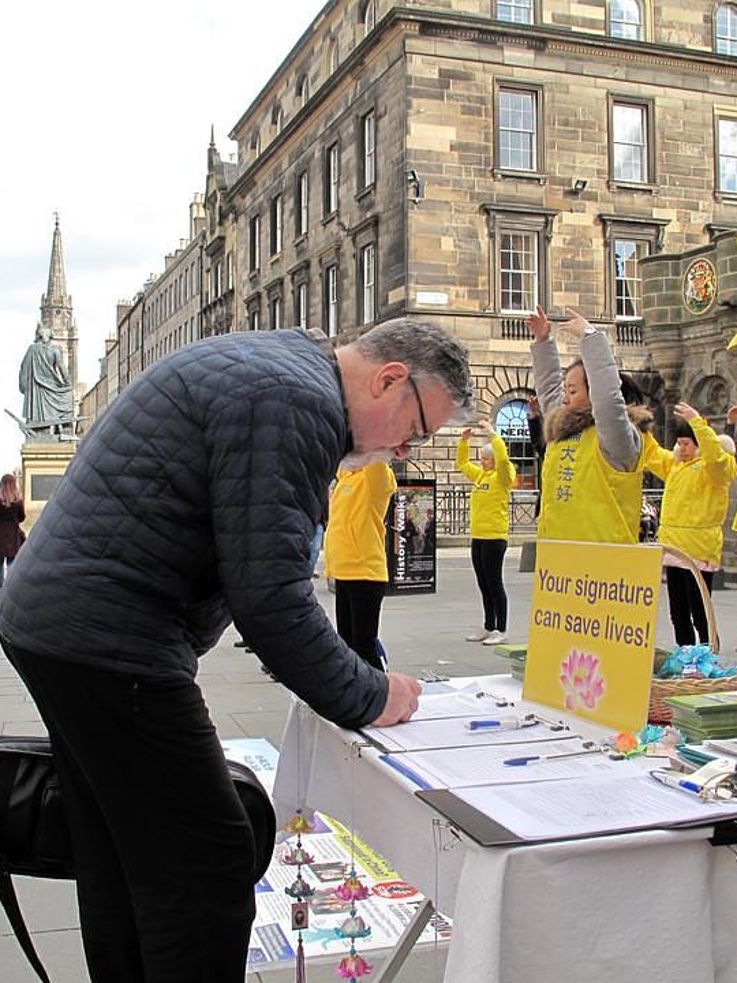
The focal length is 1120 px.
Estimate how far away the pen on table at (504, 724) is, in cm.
264.6
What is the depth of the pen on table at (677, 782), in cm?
203.5
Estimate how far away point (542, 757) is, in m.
2.29
